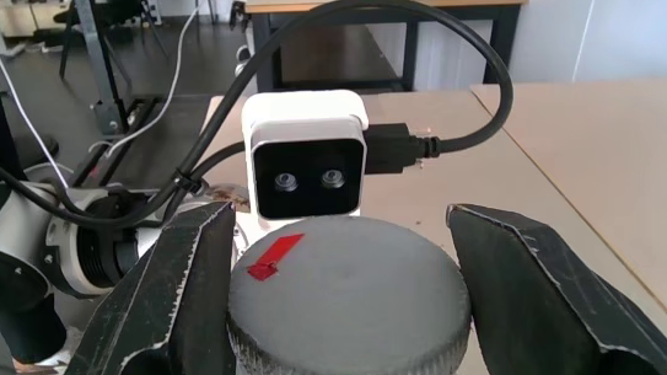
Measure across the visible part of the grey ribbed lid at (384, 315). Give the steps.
True size: about 4.2 cm
Edge pixels: (231, 315), (469, 315)
Apparent size = 469 - 231 = 238 px
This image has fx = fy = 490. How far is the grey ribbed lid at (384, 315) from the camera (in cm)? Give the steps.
Distance from the camera = focal length * true size / apparent size = 490 * 4.2 / 238 = 8.6 cm
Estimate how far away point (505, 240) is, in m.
0.081
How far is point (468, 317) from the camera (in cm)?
8.6
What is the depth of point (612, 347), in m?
0.059
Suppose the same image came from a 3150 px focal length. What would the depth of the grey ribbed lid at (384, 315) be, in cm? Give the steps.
Distance from the camera = focal length * true size / apparent size = 3150 * 4.2 / 238 = 55.6 cm
